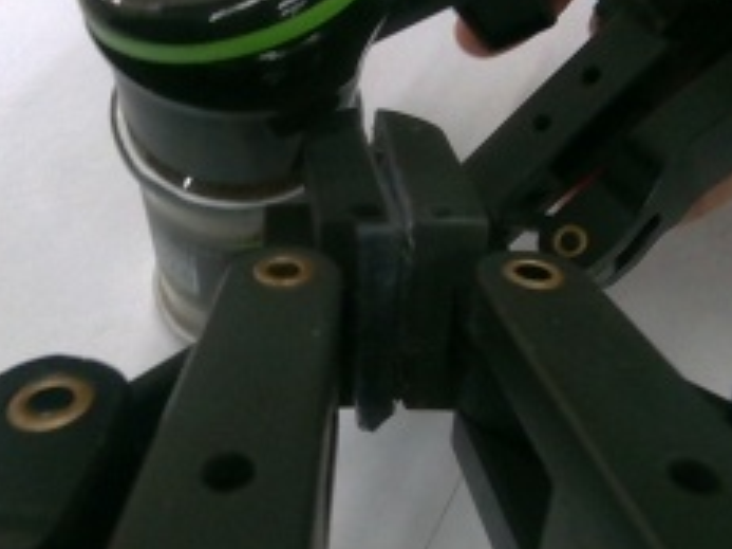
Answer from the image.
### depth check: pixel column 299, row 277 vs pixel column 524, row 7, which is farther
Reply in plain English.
Pixel column 524, row 7.

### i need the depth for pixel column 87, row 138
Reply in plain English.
It's about 7.7 inches away.

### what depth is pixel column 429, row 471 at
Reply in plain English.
Depth: 6.7 inches.

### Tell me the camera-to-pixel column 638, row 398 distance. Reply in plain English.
I'd say 2.5 inches.

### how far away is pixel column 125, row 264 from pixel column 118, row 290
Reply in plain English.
roughly 0.3 inches

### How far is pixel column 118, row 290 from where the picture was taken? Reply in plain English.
It's roughly 7.0 inches from the lens.

